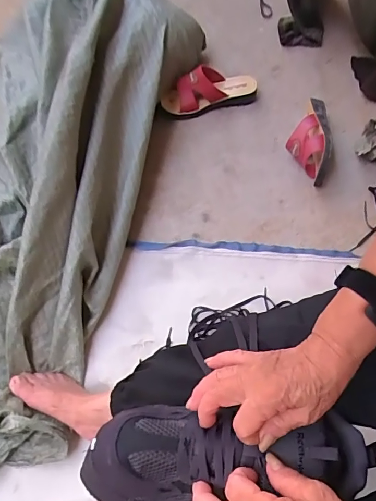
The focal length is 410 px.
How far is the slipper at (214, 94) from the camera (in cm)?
101.3
